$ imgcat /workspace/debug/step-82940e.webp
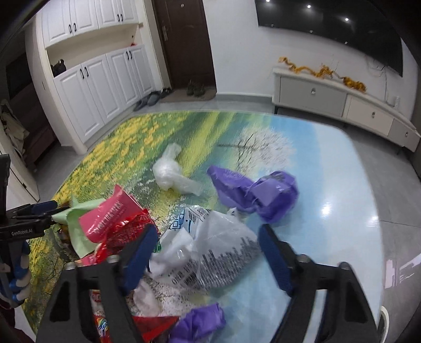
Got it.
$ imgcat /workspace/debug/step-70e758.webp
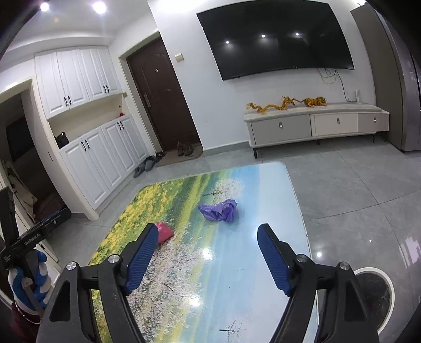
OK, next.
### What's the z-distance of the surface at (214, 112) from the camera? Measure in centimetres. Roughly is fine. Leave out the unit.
171

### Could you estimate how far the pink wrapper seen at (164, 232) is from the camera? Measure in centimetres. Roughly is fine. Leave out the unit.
36

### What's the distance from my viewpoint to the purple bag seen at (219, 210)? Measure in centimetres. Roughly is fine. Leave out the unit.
34

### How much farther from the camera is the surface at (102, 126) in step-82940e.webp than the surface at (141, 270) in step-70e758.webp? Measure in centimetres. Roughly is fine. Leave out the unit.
144

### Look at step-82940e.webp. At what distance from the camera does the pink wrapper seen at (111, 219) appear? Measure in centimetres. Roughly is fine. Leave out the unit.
15

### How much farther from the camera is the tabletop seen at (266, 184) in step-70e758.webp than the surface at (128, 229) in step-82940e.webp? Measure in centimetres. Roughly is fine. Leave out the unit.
29

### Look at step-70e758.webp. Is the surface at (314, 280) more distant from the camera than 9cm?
no

